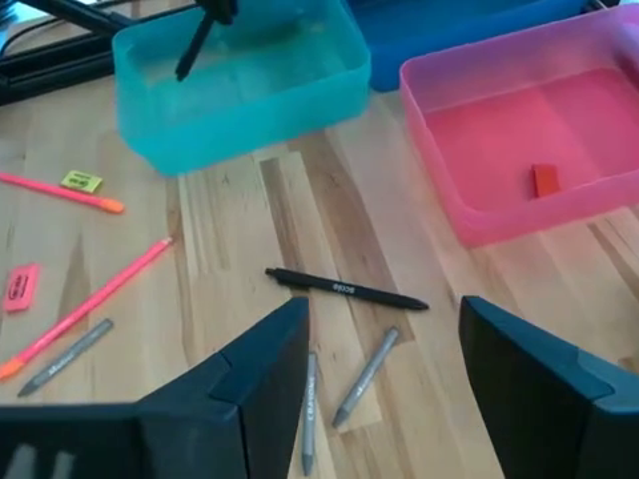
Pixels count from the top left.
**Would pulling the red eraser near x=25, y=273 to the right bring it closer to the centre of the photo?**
yes

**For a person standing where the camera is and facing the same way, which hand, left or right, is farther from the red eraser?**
right

